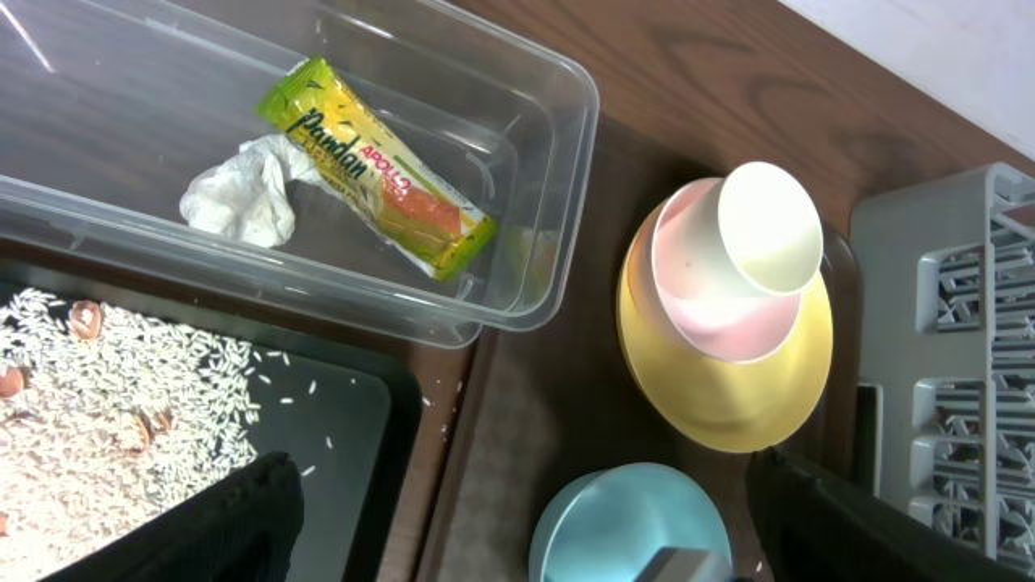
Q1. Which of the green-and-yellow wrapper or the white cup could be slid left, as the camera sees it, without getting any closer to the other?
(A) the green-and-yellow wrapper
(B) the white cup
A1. (A)

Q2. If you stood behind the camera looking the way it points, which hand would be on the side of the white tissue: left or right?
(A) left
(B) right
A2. (A)

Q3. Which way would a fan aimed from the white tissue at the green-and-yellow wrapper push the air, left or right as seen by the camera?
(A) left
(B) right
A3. (B)

